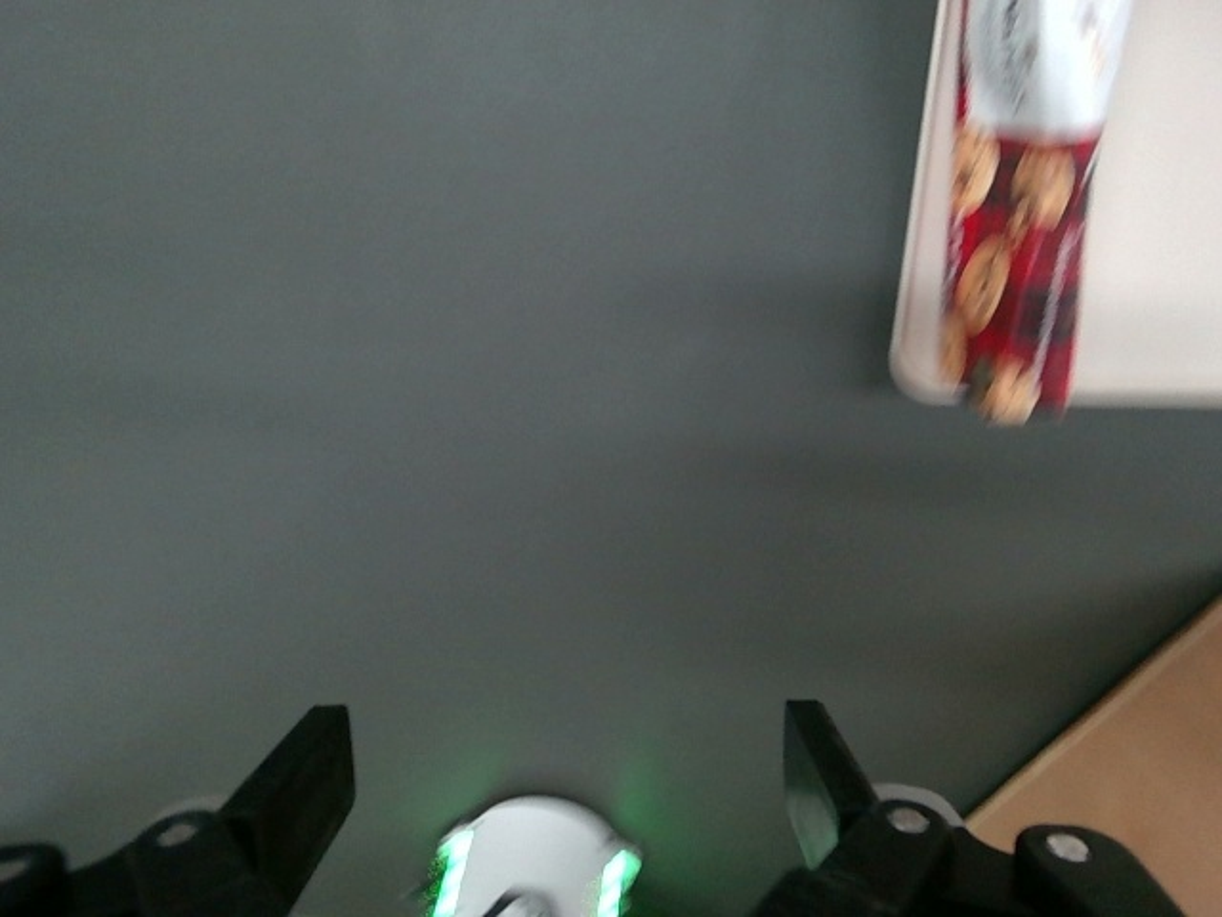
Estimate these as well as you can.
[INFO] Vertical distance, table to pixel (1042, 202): 7.2 centimetres
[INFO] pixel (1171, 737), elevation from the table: 6.9 centimetres
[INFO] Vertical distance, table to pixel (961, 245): 3.6 centimetres
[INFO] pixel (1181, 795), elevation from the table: 10.2 centimetres
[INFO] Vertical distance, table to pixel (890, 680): 0.0 centimetres
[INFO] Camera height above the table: 47.0 centimetres
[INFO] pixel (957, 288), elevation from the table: 3.4 centimetres
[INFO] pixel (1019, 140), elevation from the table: 6.0 centimetres
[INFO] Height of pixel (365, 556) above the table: 0.0 centimetres
